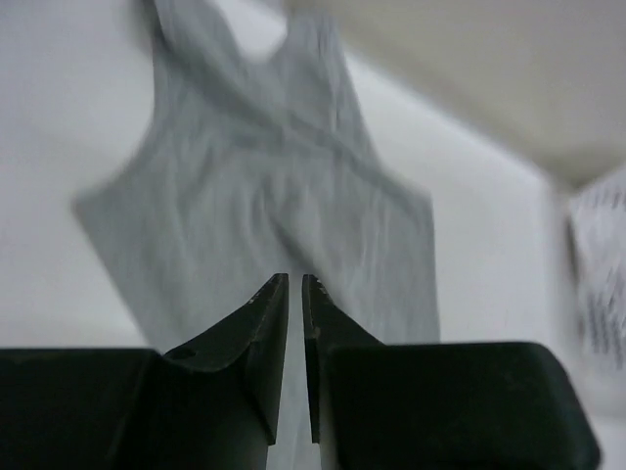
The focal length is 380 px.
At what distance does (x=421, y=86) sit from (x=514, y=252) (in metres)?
0.250

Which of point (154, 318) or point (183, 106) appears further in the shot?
point (183, 106)

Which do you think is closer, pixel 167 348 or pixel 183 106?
pixel 167 348

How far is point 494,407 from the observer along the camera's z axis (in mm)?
30

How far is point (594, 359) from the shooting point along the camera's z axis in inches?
20.75

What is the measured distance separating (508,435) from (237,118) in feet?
1.106

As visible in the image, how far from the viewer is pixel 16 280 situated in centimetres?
22.9

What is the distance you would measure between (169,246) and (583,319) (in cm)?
58.3

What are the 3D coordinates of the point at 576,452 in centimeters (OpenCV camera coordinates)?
(2.0, 1.6, 2.8)

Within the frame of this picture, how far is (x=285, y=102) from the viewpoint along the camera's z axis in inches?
14.40

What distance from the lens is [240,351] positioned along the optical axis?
7.6cm

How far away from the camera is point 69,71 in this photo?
27.2 cm

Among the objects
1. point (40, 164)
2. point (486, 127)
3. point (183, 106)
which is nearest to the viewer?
point (40, 164)

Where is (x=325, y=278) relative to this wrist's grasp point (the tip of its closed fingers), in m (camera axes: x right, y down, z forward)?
(0.022, 0.017, 0.193)

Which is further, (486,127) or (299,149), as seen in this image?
(486,127)

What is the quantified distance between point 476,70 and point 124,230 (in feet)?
1.407

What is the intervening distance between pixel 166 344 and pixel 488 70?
45.7cm

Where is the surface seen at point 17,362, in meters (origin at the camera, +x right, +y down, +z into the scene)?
(-0.025, 0.011, 0.033)

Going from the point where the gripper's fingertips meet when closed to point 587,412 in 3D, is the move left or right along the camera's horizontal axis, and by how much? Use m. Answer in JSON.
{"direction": "right", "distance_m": 0.027}

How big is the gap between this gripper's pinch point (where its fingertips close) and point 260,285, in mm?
158

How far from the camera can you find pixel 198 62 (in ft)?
1.073

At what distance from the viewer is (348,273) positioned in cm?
35.8

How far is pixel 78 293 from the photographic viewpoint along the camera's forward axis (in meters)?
0.244

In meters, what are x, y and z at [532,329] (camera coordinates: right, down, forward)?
(0.294, 0.115, 0.489)

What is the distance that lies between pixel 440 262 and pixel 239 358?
393mm

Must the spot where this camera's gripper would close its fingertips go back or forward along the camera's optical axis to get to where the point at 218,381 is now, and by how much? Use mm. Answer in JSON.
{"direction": "back", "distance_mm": 96}

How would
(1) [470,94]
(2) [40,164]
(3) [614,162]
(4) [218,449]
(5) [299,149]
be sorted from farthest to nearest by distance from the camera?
(3) [614,162], (1) [470,94], (5) [299,149], (2) [40,164], (4) [218,449]
